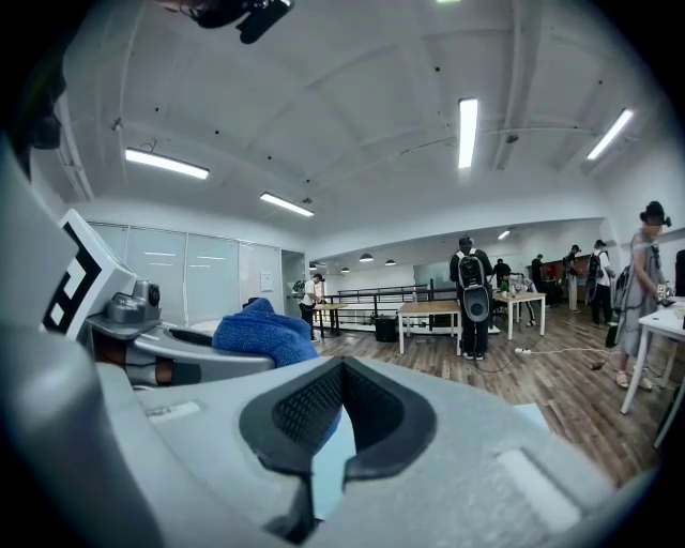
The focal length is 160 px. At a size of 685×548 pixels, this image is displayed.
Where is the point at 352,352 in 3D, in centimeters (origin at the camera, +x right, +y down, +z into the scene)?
(12.0, 135.3, 267.2)

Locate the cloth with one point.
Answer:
(262,333)

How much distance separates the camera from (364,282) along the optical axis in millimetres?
7218

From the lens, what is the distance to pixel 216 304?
2.507 meters

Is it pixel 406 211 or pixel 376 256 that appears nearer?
pixel 406 211

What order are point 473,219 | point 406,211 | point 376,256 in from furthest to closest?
point 376,256 > point 406,211 > point 473,219

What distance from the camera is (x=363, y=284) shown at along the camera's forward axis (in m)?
7.218

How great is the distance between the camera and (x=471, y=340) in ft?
5.985

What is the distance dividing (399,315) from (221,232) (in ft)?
11.925

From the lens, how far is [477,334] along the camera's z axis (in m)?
1.777

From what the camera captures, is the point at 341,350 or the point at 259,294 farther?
the point at 259,294

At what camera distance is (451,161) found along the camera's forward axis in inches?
97.23

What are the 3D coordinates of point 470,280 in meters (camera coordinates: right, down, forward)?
(1.609, 0.069, 1.784)

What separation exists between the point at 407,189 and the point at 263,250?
355.6cm

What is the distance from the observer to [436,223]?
9.888 ft

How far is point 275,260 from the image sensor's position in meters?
3.702

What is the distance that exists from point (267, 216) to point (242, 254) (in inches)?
41.46

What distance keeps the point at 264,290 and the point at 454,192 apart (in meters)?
4.647
